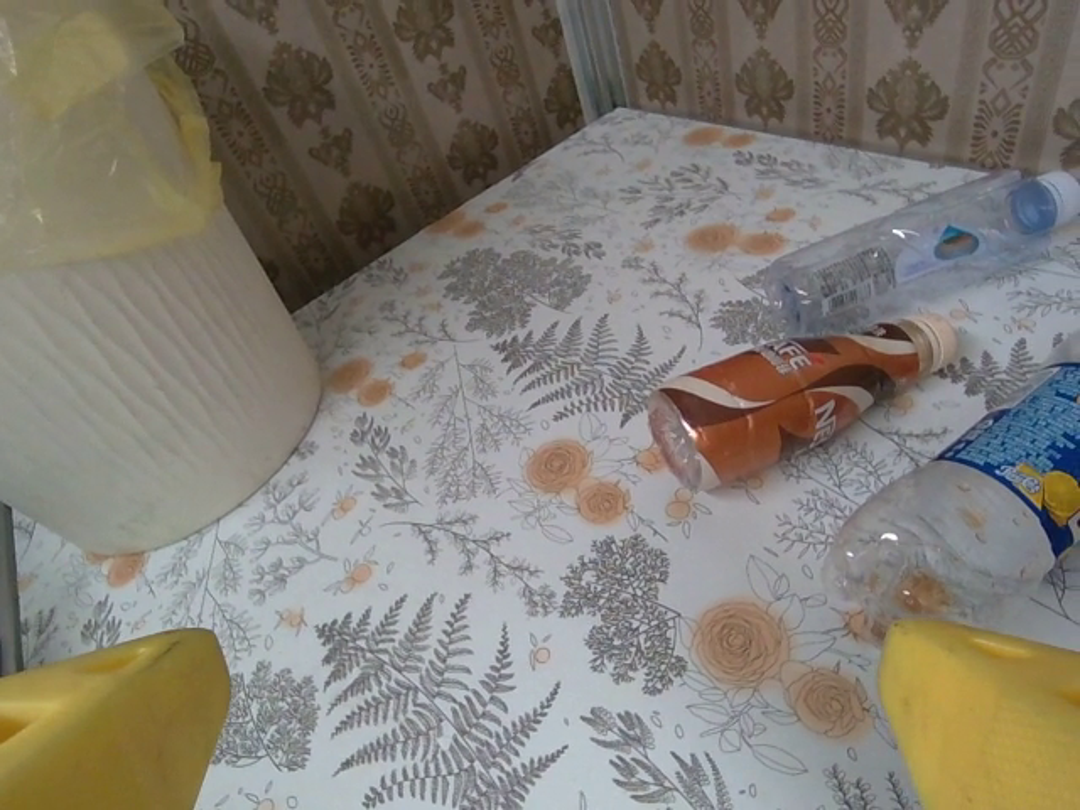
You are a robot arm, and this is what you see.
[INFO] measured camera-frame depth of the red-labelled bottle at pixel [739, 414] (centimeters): 30.9
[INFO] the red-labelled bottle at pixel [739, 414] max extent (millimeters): 169
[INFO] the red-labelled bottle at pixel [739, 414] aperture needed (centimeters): 5.3
